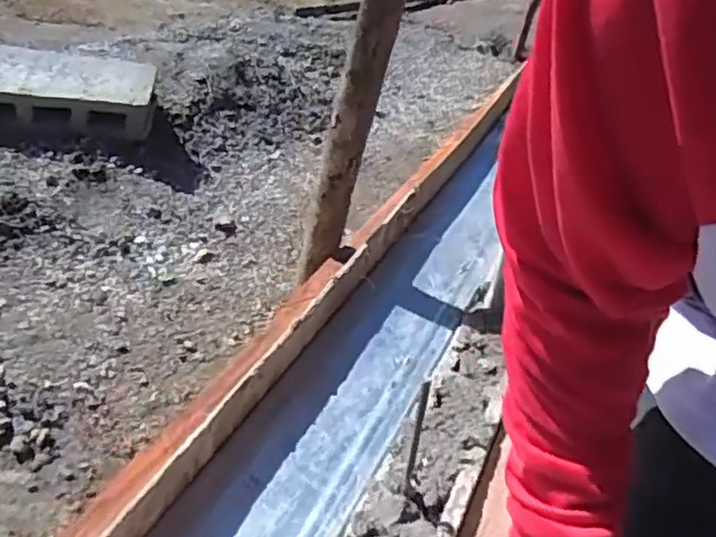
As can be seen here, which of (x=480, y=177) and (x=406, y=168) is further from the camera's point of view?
(x=406, y=168)

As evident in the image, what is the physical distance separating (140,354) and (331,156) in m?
0.456

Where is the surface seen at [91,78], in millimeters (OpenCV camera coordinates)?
(-574, -408, 1302)

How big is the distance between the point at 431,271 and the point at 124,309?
0.527m

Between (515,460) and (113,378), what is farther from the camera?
(113,378)

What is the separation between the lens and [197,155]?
59.90 inches

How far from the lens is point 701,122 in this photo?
7.41 inches

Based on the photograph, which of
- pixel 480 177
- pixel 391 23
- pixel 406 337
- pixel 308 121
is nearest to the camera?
pixel 391 23

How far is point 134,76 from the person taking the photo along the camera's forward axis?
4.490ft

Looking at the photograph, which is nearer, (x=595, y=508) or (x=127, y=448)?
(x=595, y=508)

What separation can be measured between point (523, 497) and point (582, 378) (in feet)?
0.324

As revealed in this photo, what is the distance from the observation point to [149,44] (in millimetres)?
1726

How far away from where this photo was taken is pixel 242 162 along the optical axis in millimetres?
1582

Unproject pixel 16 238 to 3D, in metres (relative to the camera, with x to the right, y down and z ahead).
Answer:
(-0.608, -0.055, 1.091)

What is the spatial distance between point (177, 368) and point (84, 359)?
143 millimetres

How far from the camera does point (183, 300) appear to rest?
1141mm

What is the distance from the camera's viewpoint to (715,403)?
447 mm

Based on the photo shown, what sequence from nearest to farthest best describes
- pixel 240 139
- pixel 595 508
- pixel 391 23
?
pixel 595 508
pixel 391 23
pixel 240 139

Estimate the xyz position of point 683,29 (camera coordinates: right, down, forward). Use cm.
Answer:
(8.7, -6.5, 17.3)

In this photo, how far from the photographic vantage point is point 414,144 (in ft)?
6.638

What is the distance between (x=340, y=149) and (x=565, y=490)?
56.8cm

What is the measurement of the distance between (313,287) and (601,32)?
0.701 metres

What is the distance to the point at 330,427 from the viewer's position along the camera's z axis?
0.755 metres
